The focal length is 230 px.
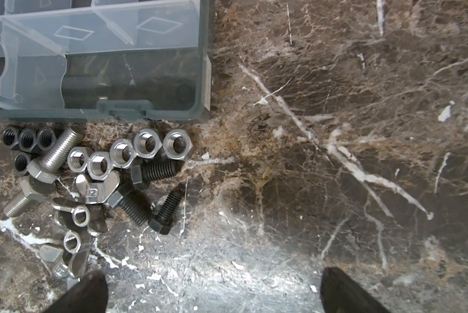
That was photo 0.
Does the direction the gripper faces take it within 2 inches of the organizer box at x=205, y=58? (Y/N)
N

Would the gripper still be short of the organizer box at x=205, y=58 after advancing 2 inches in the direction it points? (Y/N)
Y

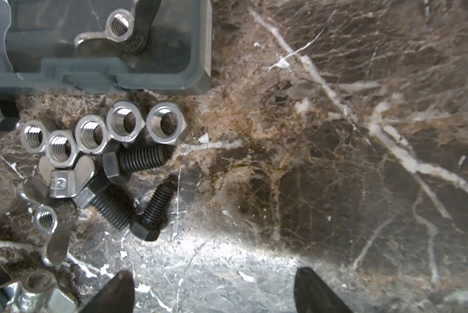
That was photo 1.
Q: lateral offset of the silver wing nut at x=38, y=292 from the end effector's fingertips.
left by 4.7 inches

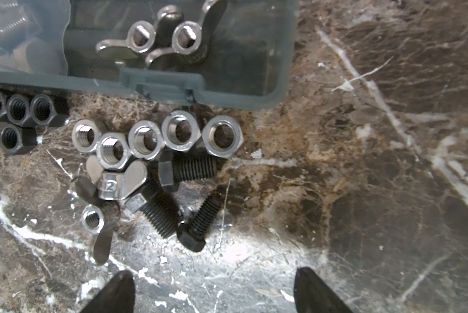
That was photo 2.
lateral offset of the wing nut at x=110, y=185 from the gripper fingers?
left by 2.6 inches

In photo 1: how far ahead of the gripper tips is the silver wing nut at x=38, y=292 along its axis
1.4 inches

